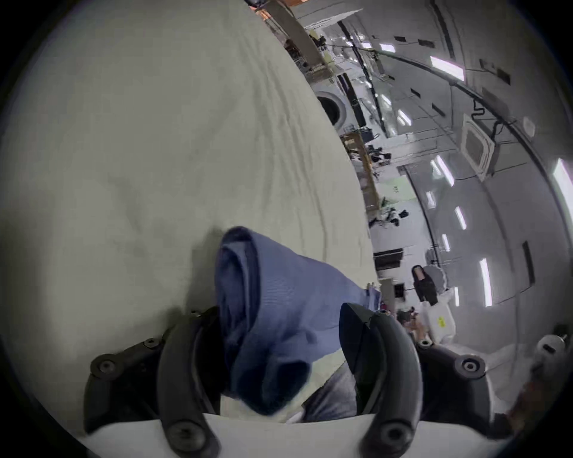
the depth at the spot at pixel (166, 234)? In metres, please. 0.076 metres
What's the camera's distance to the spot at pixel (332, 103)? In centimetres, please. 120.9 centimetres
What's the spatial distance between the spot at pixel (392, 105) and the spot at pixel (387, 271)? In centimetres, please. 757.1 centimetres
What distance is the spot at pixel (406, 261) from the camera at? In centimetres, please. 461.8 centimetres
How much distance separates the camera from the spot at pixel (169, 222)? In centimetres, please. 7.8 centimetres
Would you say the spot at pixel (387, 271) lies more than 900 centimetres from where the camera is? no
